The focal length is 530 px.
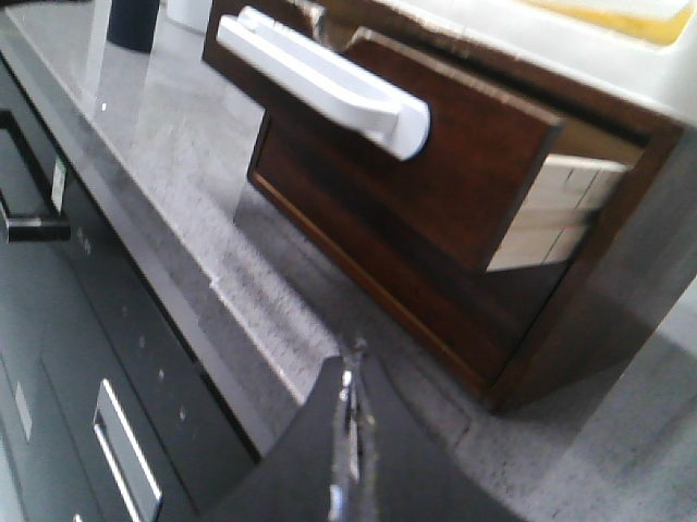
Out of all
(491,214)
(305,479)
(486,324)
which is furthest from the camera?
(486,324)

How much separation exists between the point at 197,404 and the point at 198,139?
1.085ft

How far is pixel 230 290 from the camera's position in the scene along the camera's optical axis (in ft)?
1.23

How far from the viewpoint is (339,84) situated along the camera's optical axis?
310mm

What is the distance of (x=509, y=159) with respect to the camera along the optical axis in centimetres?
24.2

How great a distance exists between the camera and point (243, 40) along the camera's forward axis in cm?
33.5

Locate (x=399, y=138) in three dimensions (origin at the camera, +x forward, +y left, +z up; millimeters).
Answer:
(282, -25, 59)

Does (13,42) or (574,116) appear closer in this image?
(574,116)

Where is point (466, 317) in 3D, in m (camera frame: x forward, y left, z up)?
(0.363, -0.078, -0.046)

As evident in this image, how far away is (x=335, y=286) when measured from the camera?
0.43m

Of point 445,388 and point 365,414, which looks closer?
point 365,414

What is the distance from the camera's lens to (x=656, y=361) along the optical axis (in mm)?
533

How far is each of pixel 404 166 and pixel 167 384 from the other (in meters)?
0.28

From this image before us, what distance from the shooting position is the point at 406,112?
276mm

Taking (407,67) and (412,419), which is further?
(407,67)

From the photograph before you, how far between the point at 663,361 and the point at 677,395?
6.0 cm

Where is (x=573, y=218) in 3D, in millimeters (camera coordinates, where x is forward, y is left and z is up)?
(288, -119, 17)

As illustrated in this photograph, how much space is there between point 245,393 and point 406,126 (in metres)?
0.20

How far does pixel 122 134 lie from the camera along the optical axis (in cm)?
54.8

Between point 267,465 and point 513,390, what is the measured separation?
0.29m

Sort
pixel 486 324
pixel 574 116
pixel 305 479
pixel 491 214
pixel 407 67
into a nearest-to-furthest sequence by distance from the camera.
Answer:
pixel 305 479
pixel 491 214
pixel 407 67
pixel 574 116
pixel 486 324

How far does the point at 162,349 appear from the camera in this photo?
0.44m

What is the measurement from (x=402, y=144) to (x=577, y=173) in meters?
0.09
